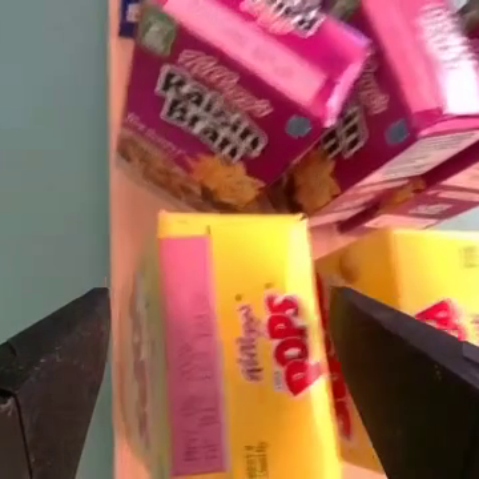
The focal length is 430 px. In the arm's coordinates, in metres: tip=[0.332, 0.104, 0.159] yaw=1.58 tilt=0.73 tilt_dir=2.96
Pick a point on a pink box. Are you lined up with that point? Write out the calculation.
Pink box: at (249, 64)
Where the gripper would land if lowered vertically: (234, 315)
Offset right in the picture ≈ 0.006 m
Offset up in the picture ≈ 0.077 m
Picture right, in the arm's axes = (cos(yaw), sin(yaw)) = (cos(1.58), sin(1.58)) = (-0.009, 1.000)
Picture up, in the arm's axes = (-sin(yaw), cos(yaw)) = (-1.000, -0.009)
Move = offset right × picture right + offset up × picture up = 0.006 × (-0.009, 1.000) + 0.077 × (-1.000, -0.009) = (-0.077, 0.005) m
Target = tip + move = (0.332, 0.104) + (-0.077, 0.005) = (0.255, 0.109) m
Length of the move = √((-0.077)² + 0.005²) = 0.077 m
Lined up (within 0.02 m)? 0.077 ≥ 0.02, so no
